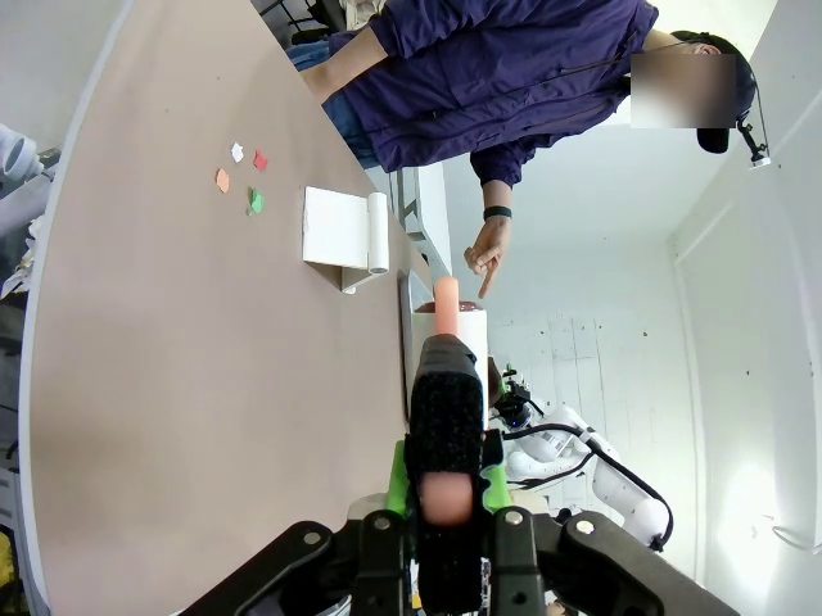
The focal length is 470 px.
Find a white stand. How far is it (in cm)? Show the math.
Position in the image: (343, 225)
Edge pixels: (303, 240), (387, 240)
Span in the image = 387 − 303 = 84 px
Actual span ≈ 10.7 cm
Distance = focal length × actual span ÷ span in the image = 470 × 10.7 ÷ 84 = 59.9 cm
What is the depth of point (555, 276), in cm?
413.7
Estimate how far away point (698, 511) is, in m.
3.174
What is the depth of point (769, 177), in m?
2.100
